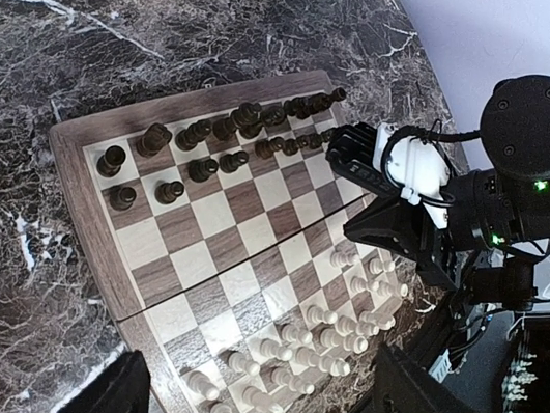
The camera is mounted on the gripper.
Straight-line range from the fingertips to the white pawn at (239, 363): 18 centimeters.
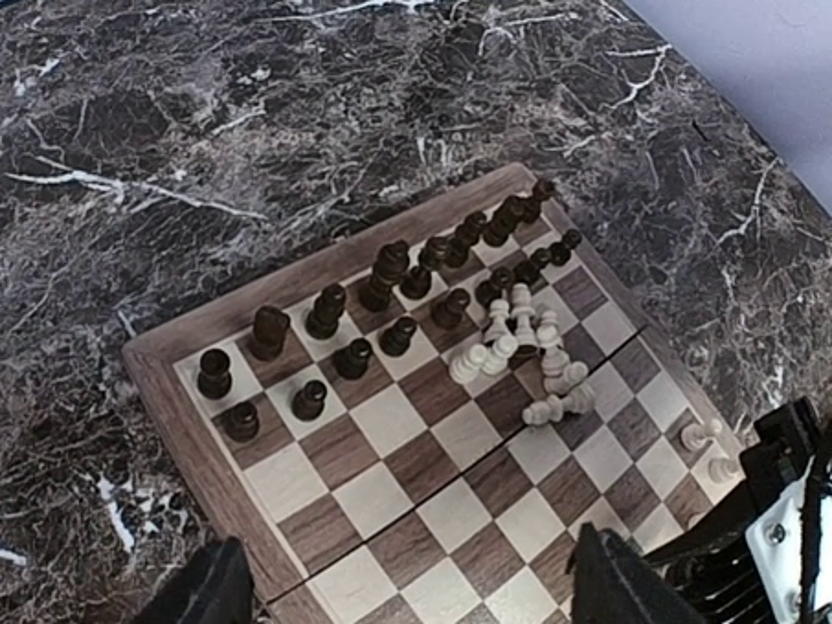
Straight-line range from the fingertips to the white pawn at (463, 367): 23 centimeters.
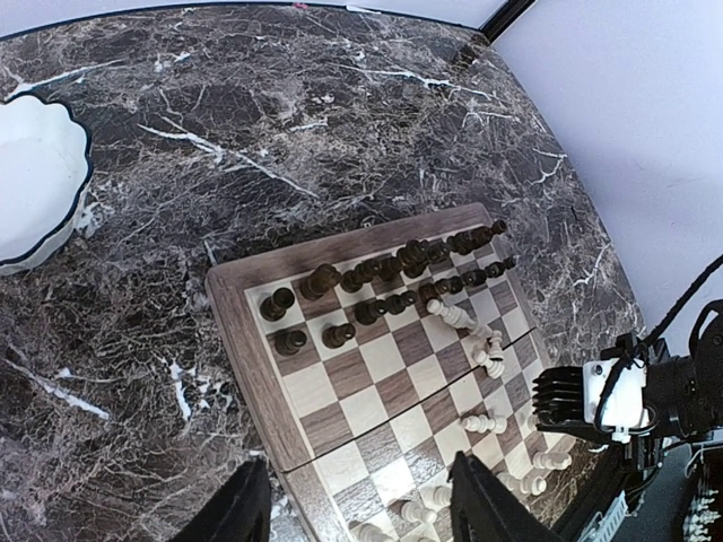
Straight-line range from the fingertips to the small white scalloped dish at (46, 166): 30 centimeters.
